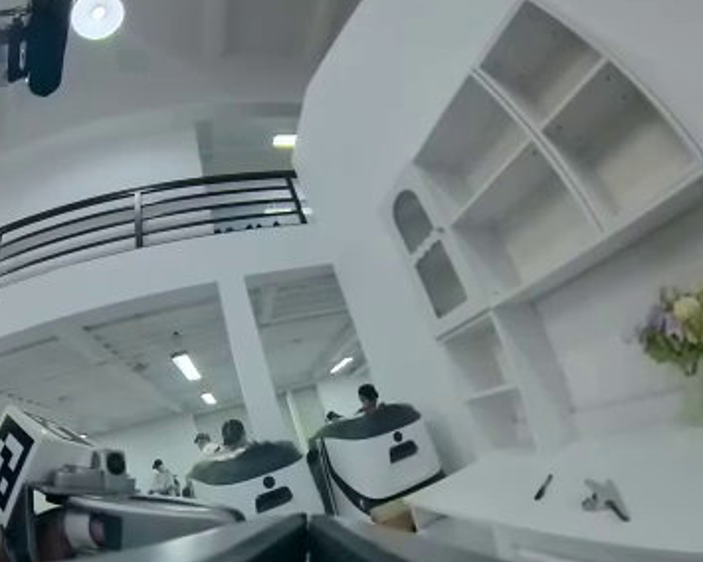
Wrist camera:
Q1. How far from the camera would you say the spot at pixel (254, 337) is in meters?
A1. 2.1 meters

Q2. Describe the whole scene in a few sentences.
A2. The tilted view shows a large white indoor space with a balcony and dark railing above, and an open area below where several people can be seen behind two white and dark machines. On the right, a white shelving unit with empty compartments stands over a white desktop holding a dark pen-like item, a small grey object and a bunch of flowers. Part of some equipment with a black-and-white patterned marker is at the lower left, and dark gripper parts show along the bottom edge.

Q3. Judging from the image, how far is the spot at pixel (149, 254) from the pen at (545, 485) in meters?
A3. 2.7 meters

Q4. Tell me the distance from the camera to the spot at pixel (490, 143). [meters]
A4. 1.1 meters

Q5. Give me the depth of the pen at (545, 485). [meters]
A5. 0.5 meters

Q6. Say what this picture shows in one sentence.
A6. It shows a tilted view of a bright white indoor space with a desk and empty shelves on the right, a railed balcony above, and people behind white and dark machines in the background.

